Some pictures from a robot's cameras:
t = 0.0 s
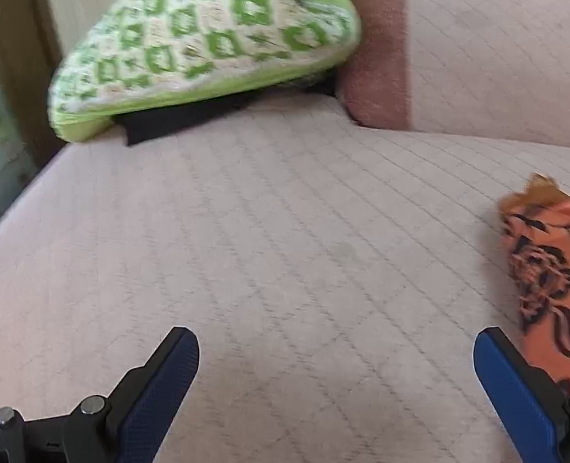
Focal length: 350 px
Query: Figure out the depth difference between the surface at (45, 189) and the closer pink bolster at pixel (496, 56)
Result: About 0.119 meters
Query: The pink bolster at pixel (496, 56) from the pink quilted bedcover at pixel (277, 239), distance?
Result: About 0.369 meters
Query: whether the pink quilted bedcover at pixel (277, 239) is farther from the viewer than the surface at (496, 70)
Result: Nope
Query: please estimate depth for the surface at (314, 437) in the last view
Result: About 0.182 meters
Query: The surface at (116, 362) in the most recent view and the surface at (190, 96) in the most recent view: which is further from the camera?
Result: The surface at (190, 96) in the most recent view
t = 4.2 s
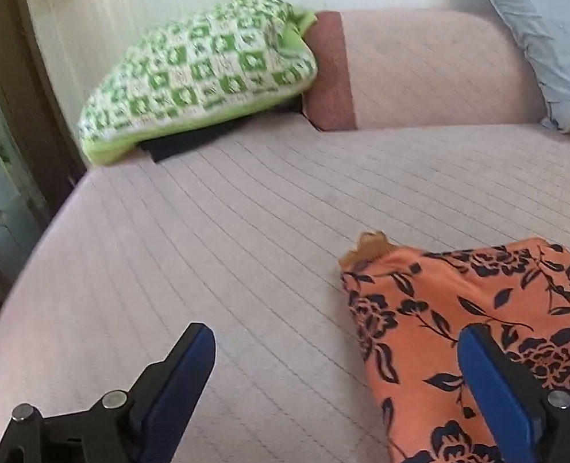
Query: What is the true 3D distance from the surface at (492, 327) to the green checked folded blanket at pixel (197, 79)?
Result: About 0.569 meters
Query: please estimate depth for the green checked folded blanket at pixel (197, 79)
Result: About 0.565 meters
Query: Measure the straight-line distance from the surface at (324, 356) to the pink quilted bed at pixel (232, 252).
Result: About 0.194 meters
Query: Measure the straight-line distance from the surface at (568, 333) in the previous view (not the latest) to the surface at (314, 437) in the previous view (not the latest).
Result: About 0.156 meters
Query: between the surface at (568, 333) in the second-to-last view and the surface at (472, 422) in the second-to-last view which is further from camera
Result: The surface at (472, 422) in the second-to-last view
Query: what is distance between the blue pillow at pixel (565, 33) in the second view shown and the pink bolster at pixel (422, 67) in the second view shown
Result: About 0.323 meters
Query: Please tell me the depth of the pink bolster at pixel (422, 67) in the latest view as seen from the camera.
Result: About 0.611 meters
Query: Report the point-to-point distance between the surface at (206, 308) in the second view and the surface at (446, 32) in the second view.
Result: About 0.690 meters
